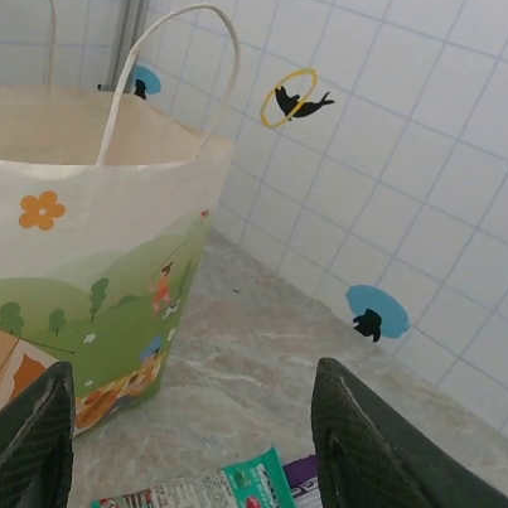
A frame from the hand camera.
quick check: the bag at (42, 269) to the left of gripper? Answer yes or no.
yes
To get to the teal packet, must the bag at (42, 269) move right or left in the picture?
right
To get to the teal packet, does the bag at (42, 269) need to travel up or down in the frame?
down
